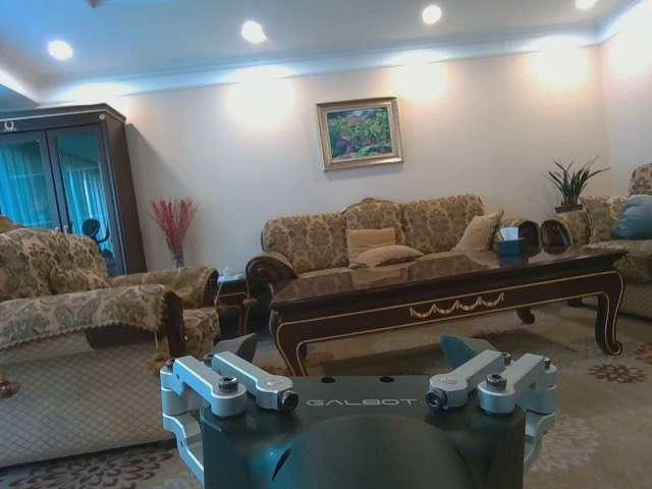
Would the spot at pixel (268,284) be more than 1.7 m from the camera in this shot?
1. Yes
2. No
1
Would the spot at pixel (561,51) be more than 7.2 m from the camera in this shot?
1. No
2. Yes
1
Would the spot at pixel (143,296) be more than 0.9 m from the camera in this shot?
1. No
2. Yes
2
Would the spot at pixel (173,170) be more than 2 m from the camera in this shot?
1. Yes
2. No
1
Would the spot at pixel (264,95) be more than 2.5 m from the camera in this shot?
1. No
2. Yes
2
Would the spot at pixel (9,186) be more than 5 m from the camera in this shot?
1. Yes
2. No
2
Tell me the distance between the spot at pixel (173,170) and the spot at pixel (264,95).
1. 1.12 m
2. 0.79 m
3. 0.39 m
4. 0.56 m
1
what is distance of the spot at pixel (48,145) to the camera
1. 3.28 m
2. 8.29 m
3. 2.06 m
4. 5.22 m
1
